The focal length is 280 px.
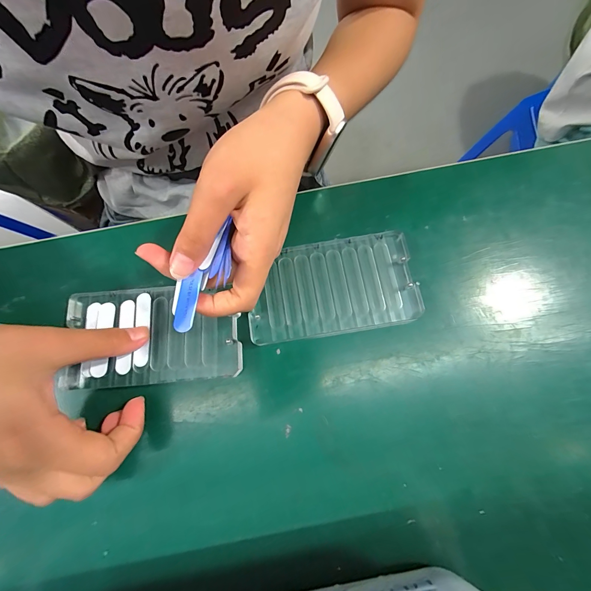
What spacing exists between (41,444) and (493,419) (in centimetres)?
26.1

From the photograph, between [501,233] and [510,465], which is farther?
[501,233]

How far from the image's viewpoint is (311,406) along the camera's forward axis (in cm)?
19.6

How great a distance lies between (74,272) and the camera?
225 mm

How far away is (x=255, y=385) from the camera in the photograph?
7.91 inches

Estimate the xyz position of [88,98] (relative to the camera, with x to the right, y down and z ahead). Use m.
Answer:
(-0.130, -0.123, 0.176)

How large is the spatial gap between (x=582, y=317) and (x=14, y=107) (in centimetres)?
40.9

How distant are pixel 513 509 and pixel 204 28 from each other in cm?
33.2

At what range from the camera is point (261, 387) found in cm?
20.1

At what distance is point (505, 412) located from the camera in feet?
0.629

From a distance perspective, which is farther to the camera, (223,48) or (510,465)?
(510,465)

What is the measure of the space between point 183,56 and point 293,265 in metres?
0.139

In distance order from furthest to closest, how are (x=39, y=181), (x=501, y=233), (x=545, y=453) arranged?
(x=39, y=181)
(x=501, y=233)
(x=545, y=453)

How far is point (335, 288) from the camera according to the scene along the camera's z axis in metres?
0.205

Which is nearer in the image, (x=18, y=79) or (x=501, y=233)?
(x=18, y=79)

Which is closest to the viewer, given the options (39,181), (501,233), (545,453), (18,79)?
(18,79)

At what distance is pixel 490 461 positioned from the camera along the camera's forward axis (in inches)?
7.27

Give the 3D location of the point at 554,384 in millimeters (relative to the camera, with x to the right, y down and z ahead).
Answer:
(178, 61, 194)

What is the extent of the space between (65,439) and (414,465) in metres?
0.202

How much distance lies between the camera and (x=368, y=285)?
0.673ft

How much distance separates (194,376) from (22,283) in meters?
0.164

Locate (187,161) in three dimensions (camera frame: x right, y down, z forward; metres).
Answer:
(-0.107, -0.132, 0.277)

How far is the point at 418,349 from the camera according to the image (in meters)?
0.203
